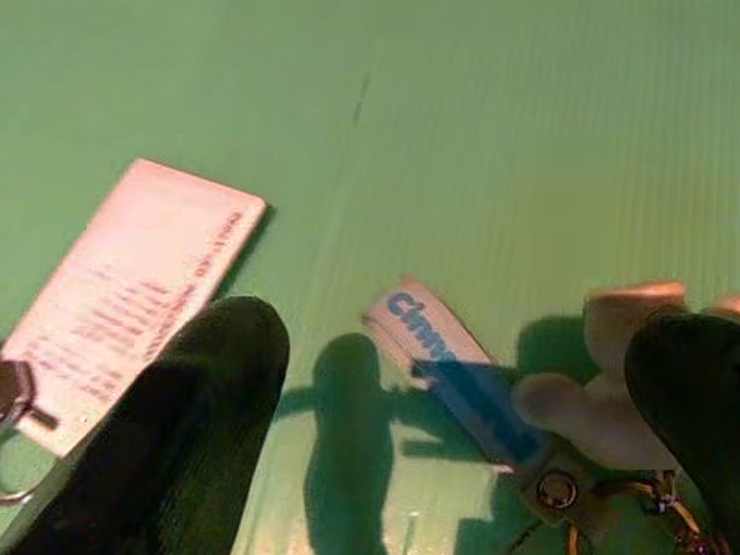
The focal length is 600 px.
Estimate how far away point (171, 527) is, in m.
0.062
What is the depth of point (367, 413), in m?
0.134
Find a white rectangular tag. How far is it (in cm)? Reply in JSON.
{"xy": [157, 249], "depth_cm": 15.6}
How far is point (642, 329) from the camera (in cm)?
10.0
